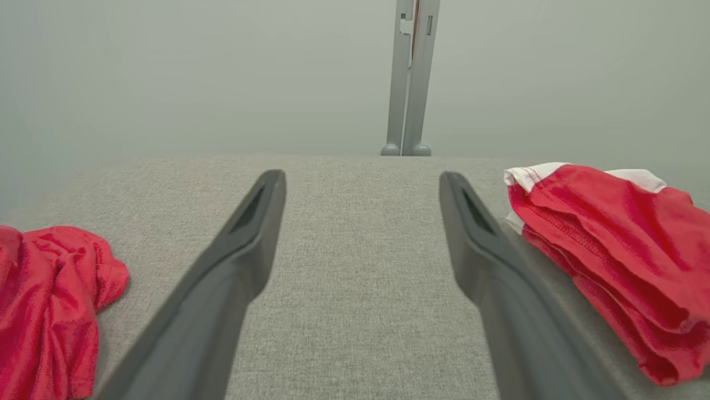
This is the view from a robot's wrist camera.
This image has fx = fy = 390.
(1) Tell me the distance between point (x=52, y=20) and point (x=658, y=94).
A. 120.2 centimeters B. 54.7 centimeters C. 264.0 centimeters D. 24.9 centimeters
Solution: A.
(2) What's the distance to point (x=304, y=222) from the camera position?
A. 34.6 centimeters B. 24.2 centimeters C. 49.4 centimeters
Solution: A.
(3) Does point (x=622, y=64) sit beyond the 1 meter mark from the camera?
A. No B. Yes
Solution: A.
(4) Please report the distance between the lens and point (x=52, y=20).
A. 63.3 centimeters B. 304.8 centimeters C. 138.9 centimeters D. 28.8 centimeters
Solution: A.
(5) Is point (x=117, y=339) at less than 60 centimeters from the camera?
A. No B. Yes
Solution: B.
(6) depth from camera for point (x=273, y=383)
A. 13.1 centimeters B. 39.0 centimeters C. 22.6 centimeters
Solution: C.
